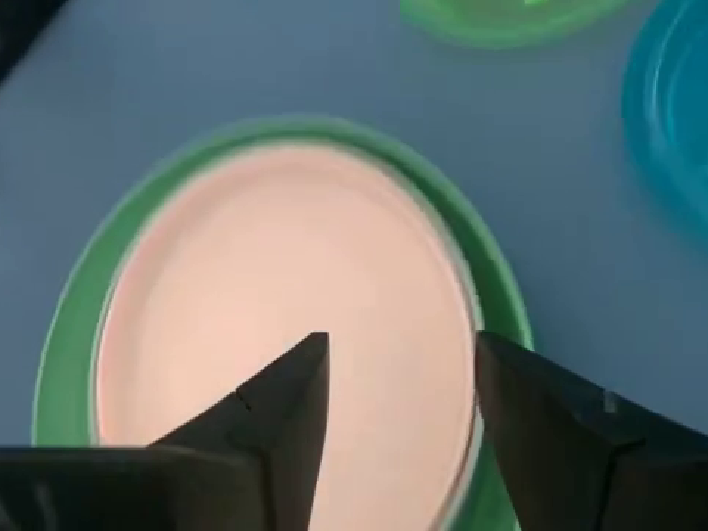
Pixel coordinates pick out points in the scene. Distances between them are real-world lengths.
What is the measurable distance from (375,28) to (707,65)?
0.545ft

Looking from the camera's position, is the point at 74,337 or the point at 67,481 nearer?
the point at 67,481

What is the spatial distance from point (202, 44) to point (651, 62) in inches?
11.33

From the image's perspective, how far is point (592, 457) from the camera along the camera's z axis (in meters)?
0.063

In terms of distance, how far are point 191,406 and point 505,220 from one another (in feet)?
0.570

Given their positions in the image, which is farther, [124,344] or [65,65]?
[65,65]

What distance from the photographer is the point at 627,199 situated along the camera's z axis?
195mm

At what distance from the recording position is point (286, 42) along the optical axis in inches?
12.17

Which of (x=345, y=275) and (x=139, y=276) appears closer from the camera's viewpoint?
(x=345, y=275)

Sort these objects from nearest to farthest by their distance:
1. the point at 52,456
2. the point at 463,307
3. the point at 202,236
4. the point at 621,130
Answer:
the point at 52,456, the point at 463,307, the point at 621,130, the point at 202,236

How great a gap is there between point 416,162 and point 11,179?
0.400 metres

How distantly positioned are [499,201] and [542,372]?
0.484ft

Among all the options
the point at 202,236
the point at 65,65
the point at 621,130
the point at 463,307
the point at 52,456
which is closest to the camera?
the point at 52,456

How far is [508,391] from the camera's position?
0.087 metres

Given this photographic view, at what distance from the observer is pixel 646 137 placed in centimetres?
19.6

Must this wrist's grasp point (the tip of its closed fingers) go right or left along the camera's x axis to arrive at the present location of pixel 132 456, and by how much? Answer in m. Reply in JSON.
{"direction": "left", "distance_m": 0.027}

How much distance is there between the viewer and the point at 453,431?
0.169m

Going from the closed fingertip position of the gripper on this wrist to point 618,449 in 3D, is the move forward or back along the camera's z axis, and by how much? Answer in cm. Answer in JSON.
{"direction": "back", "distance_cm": 5.1}

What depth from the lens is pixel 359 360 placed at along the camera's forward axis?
203 mm

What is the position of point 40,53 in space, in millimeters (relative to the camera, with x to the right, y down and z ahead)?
(-303, -204, 461)

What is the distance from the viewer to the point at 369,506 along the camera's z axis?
7.23 inches

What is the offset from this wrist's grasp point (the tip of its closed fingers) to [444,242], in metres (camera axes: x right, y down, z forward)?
(0.023, -0.028, 0.070)

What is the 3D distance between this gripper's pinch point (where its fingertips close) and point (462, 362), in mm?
71

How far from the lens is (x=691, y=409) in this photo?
6.58 inches

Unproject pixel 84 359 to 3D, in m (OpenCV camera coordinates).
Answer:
(-0.148, 0.052, 0.261)

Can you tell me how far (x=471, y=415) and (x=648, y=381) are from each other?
7.0 cm

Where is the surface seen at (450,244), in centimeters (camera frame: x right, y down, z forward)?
(3.6, -0.8, 17.9)
